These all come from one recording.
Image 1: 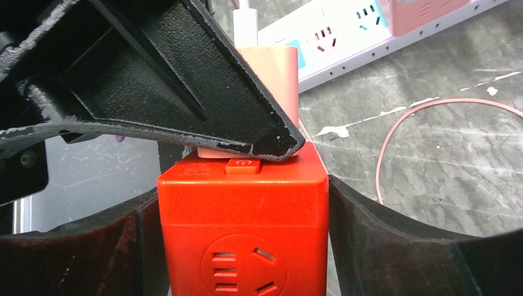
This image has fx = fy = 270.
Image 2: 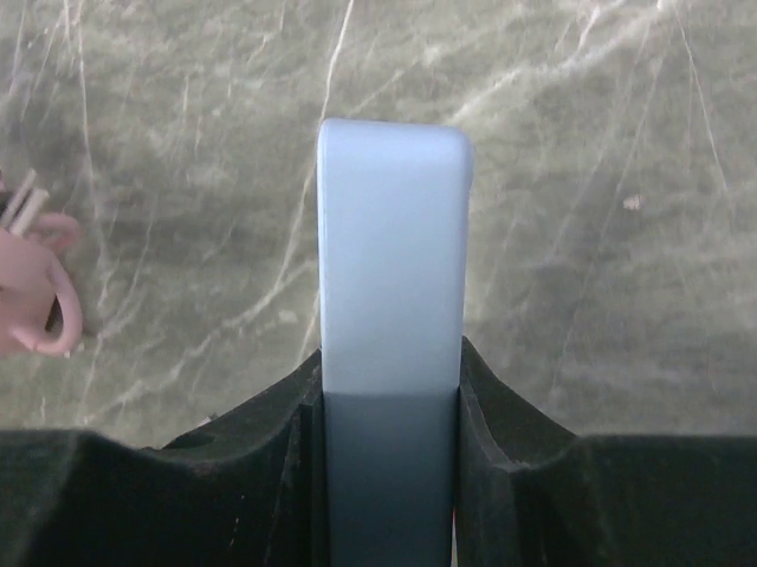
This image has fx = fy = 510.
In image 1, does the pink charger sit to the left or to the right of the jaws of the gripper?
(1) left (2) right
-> (2) right
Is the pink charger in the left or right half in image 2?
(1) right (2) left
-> (2) left
